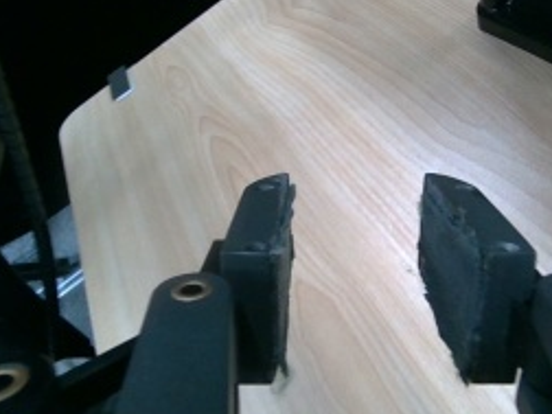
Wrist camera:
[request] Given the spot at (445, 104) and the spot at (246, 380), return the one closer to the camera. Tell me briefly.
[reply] It's the spot at (246, 380).
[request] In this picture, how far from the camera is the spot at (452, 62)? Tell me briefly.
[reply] Close to 11.2 in.
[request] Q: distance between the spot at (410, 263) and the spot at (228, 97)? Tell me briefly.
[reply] Just about 8.3 in.
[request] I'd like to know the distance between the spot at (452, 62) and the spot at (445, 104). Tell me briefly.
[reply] Roughly 1.3 in in a straight line.
